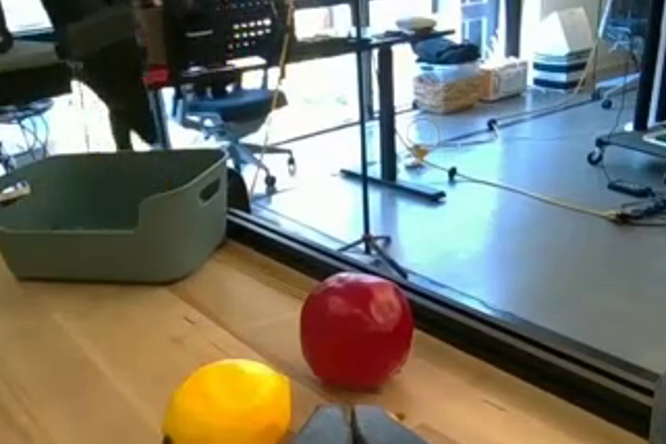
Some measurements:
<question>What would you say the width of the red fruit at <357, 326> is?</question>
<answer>About 6.2cm.</answer>
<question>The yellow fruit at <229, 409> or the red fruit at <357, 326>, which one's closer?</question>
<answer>The yellow fruit.</answer>
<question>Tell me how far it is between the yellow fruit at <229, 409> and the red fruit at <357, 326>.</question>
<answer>About 9.1cm.</answer>
